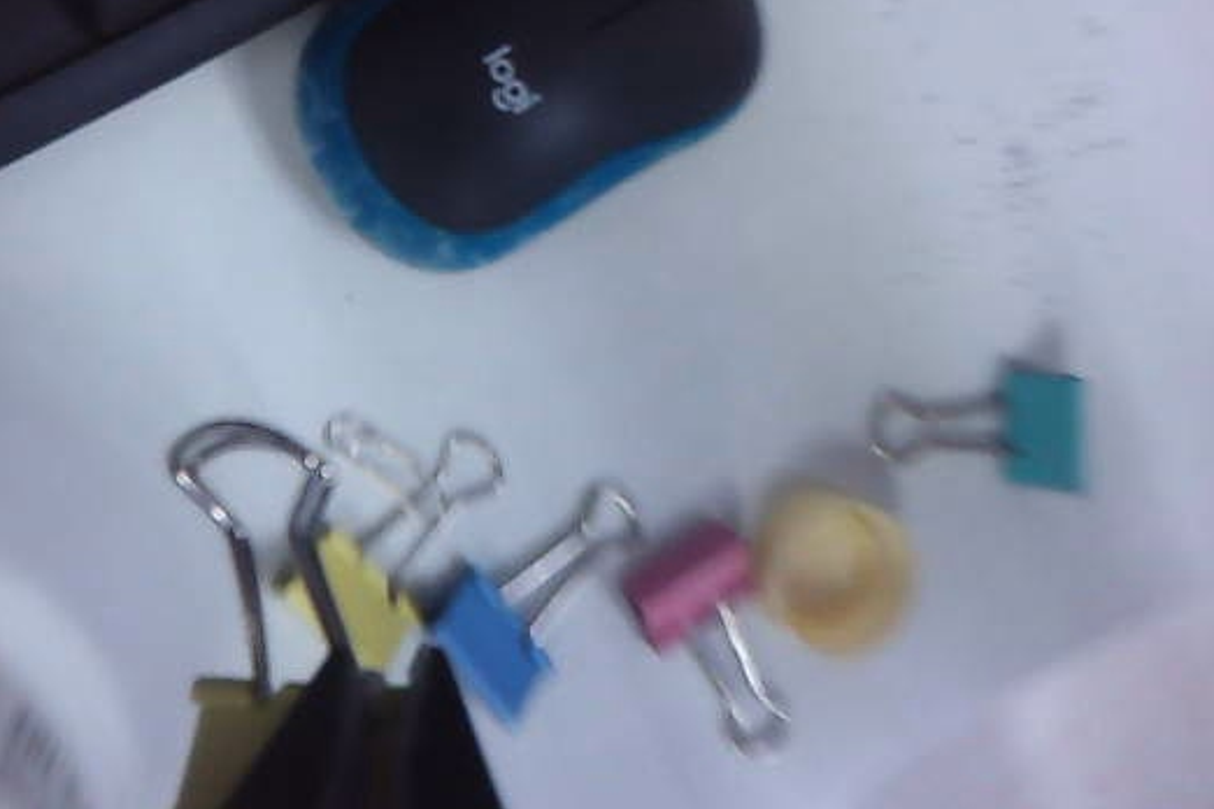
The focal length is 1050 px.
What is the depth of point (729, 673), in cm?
22.4
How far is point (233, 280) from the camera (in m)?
0.199
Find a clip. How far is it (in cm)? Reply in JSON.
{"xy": [1040, 405], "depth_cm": 23.6}
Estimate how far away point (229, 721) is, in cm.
9.3
